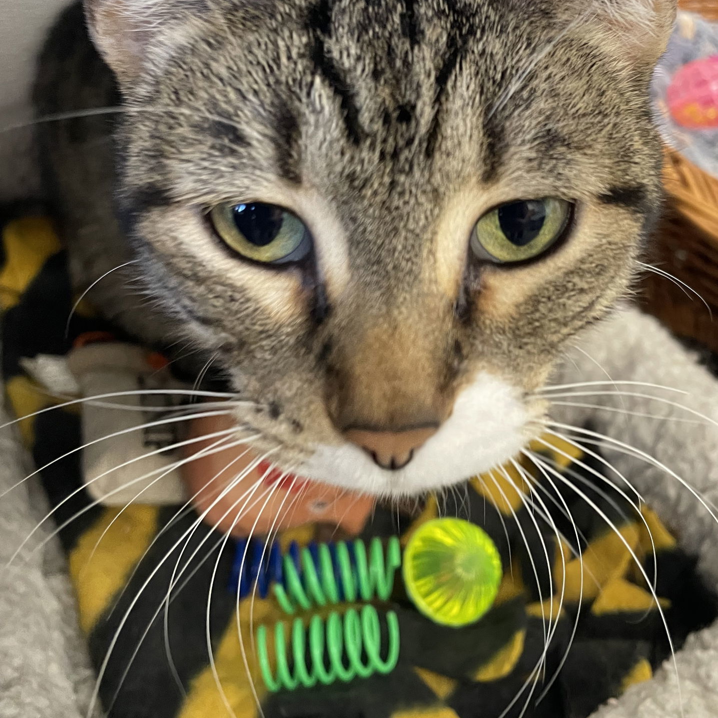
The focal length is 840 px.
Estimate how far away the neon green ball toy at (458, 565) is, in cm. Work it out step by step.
Endpoints: (451, 517), (451, 626)
Actual span ≈ 2.5 cm
Span in the image = 626 - 517 = 109 px
Distance = focal length * actual span / span in the image = 840 * 2.5 / 109 = 19.3 cm
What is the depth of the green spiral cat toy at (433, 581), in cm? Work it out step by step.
Endpoints: (257, 627), (502, 575)
Actual span ≈ 5.7 cm
Span in the image = sqrt((502 - 257)^2 + (627 - 575)^2) = 250 px
Distance = focal length * actual span / span in the image = 840 * 5.7 / 250 = 19.2 cm
